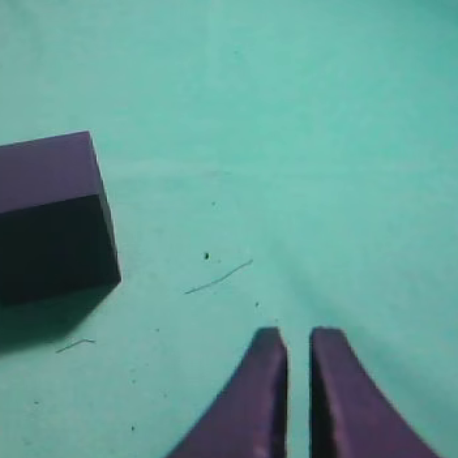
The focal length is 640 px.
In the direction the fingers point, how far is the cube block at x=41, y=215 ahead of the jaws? 15.2 centimeters
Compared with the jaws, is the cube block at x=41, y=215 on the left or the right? left
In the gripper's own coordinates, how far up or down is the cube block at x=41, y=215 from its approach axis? down by 5.3 centimeters
